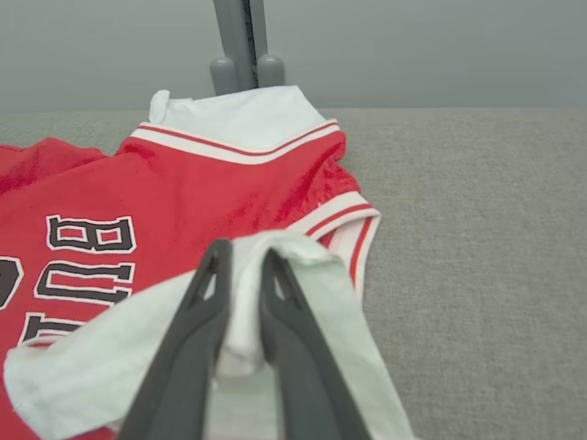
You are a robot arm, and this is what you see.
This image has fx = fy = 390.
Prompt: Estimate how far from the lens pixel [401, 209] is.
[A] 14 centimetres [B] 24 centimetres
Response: [B] 24 centimetres

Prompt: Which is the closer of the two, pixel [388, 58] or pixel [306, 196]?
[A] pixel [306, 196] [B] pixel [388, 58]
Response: [A] pixel [306, 196]

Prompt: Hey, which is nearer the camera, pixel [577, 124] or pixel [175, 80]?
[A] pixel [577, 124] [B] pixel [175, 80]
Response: [A] pixel [577, 124]

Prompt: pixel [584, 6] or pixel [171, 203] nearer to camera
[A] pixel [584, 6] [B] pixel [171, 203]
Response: [B] pixel [171, 203]

